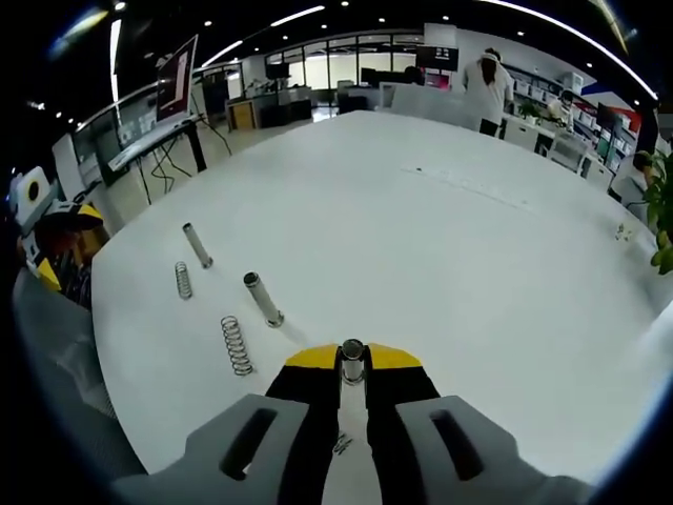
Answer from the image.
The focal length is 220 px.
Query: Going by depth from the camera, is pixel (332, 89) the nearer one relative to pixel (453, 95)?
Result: no
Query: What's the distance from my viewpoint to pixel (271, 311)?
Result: That's 16.8 cm.
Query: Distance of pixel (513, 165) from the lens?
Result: Approximately 46.4 cm.
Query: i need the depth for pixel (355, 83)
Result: The camera is 403.1 cm from pixel (355, 83).
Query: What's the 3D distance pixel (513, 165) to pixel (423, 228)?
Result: Looks like 47.6 cm.
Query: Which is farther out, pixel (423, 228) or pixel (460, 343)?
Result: Pixel (423, 228), I'd say.
